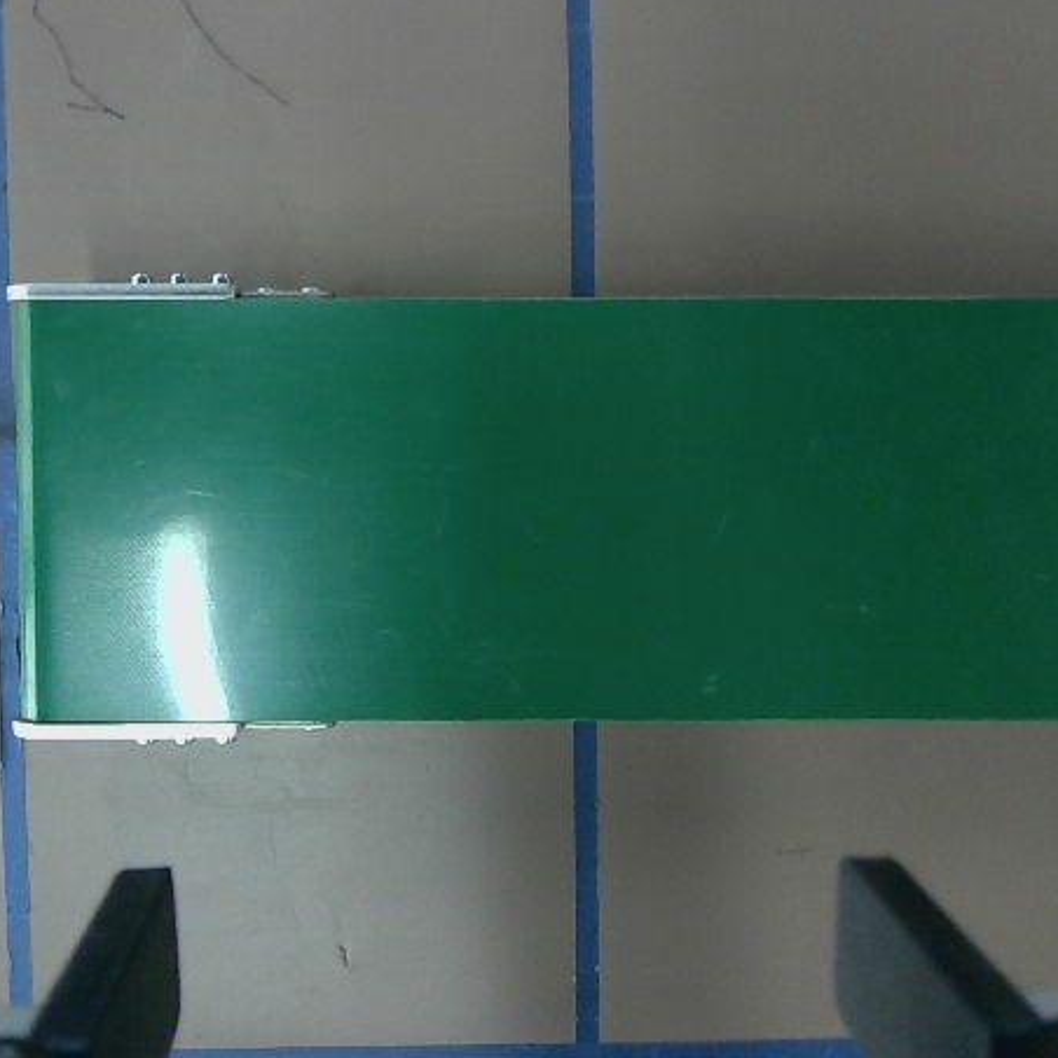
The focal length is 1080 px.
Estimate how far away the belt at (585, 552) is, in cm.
38.1
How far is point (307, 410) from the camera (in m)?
0.382
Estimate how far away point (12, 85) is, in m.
0.447
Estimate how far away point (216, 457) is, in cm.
38.2
